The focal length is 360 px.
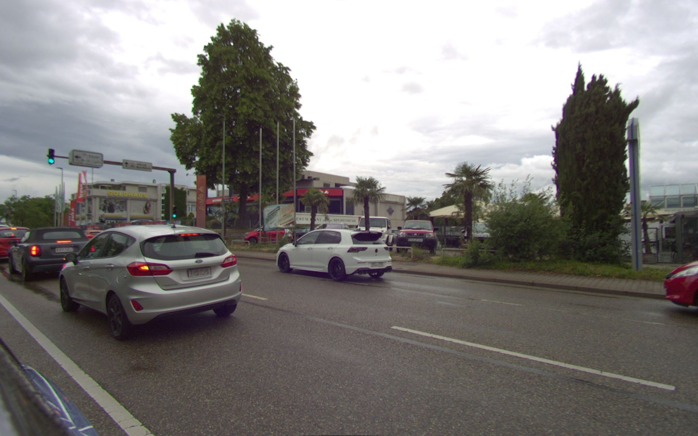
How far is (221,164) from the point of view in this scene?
93.2 ft

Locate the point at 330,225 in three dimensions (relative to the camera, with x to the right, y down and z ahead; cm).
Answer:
(-119, 71, 3249)

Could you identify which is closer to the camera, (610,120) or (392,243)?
(392,243)

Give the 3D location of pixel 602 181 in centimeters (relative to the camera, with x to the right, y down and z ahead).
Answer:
(910, -120, 1272)

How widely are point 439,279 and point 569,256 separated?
5670mm

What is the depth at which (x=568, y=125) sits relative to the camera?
13704 millimetres

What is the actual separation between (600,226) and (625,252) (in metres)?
1.34

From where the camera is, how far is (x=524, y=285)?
9.68 meters

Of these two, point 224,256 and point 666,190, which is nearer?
point 224,256

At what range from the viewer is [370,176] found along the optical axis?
1806 cm

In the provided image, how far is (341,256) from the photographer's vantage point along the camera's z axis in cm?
977

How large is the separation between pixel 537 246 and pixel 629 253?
2911 mm

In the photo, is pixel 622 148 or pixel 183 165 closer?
pixel 622 148

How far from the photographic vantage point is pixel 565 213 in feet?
45.0

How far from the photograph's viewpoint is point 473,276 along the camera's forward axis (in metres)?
10.9

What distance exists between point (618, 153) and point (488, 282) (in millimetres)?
7300

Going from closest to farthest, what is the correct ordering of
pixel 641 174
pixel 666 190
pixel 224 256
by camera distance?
pixel 224 256 < pixel 641 174 < pixel 666 190

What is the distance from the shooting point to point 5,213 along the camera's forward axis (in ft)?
226

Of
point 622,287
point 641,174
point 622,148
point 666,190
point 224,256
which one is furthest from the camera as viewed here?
point 666,190

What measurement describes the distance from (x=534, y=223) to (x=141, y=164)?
23.7 metres

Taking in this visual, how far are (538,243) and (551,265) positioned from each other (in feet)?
2.59

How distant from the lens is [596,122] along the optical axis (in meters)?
12.9

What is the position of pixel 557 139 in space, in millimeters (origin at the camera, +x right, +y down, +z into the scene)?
(8323, -2927, 14135)
